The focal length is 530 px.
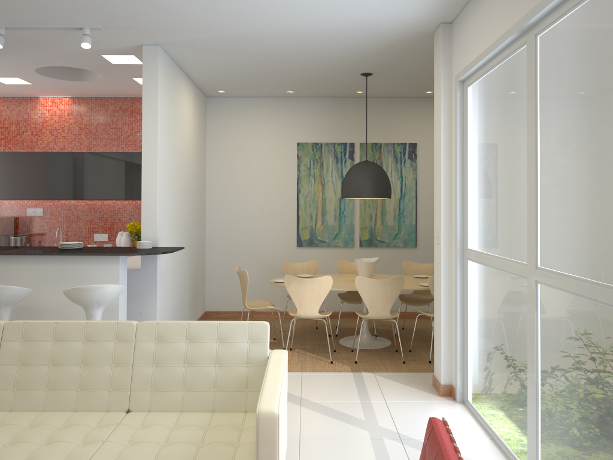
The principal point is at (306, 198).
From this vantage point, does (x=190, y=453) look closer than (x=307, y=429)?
Yes

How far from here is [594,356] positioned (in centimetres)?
241

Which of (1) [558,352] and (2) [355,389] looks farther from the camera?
(2) [355,389]

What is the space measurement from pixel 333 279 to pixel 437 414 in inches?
99.8

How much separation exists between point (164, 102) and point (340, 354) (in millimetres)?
3267

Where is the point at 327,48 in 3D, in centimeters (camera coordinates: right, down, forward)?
(21, -151, 531)

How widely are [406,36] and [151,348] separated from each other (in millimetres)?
3537

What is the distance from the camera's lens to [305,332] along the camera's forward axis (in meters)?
6.81

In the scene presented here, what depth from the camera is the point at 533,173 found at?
120 inches

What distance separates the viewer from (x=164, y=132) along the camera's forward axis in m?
5.41

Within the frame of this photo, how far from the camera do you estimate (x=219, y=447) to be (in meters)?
2.56

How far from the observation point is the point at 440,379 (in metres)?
4.55

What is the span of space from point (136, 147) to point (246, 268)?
237cm

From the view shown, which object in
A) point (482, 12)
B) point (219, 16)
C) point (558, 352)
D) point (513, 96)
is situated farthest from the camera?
point (219, 16)

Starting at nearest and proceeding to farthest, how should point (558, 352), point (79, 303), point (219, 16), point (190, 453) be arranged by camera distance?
point (190, 453)
point (558, 352)
point (79, 303)
point (219, 16)

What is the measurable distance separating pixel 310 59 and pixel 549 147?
11.0ft

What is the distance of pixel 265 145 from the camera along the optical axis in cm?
767

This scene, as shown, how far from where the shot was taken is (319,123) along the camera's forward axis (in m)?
7.68

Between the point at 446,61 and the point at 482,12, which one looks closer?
the point at 482,12

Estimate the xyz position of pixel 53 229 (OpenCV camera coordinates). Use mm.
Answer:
(-3653, 448, 7653)

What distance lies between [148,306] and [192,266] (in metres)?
1.61

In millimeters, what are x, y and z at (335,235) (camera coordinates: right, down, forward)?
(418, 524, 7631)

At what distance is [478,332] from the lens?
4.03m
